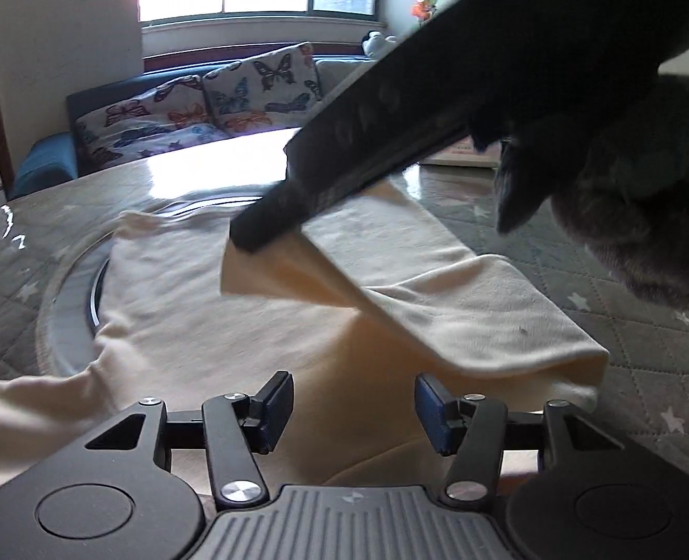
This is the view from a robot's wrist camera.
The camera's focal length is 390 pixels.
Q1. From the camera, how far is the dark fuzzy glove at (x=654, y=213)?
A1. 0.078 meters

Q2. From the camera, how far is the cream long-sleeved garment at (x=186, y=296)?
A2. 0.252 meters

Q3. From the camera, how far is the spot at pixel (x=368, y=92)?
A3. 0.080 meters

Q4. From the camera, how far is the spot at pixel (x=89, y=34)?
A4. 1.247 meters

